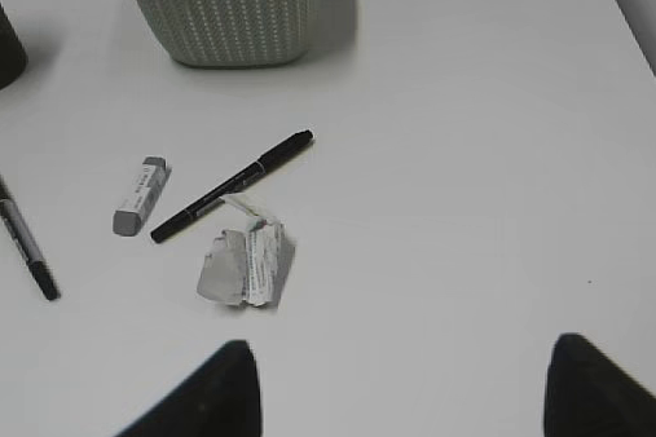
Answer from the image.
Question: Relative to the gripper, where exactly is the pen holder at [228, 18]: left/right, above/below, ahead/behind?
Answer: left 12.7cm / up 3.6cm / forward 41.5cm

